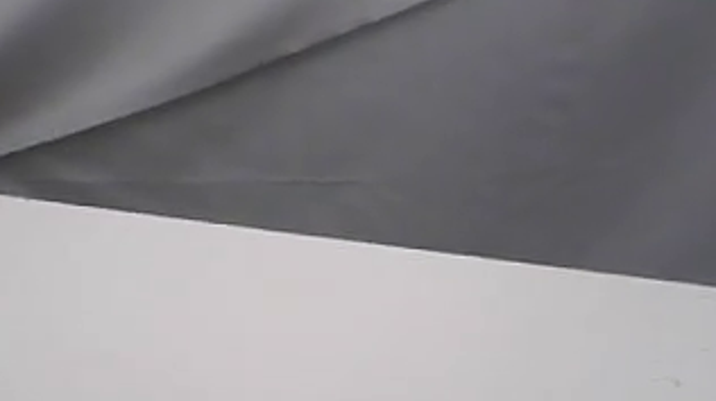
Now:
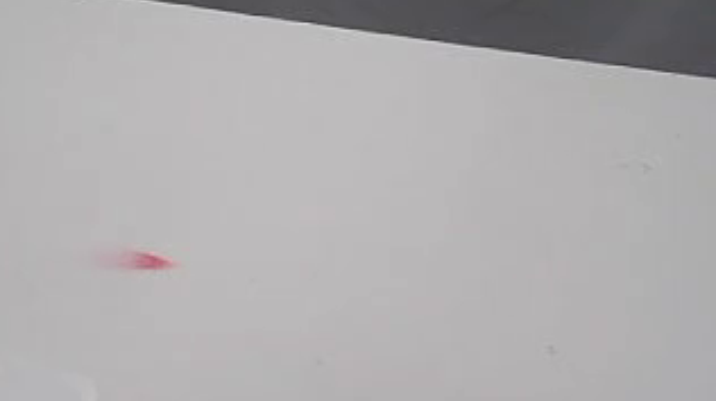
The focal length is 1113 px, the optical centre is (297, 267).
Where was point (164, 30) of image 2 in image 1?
[203, 250]
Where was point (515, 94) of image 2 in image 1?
[543, 307]
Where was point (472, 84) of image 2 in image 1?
[500, 299]
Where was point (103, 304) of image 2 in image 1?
out of view
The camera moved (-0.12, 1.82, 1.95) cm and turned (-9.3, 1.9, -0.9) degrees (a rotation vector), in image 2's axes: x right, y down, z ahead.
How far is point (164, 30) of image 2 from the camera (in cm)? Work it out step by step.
In image 1: (203, 250)
Lens distortion: small
With the camera's turn undone = (203, 250) rotated by (9.3, -1.9, 0.9) degrees = (166, 65)
Shift in y = 65 − 30 = 35 px
Pixels from centre = 65 − 267 = -202 px
Depth = (focal length × move down − pixels from centre × move ahead) / shift = (1113 × 1.82 − (-202) × 1.95) / 35 = (2025.66 − (-393.9)) / 35 = 2419.56 / 35 = 69.1 cm
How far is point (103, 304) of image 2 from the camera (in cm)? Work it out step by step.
In image 1: out of view, so can't triangulate
Depth ≈ 45.2 cm
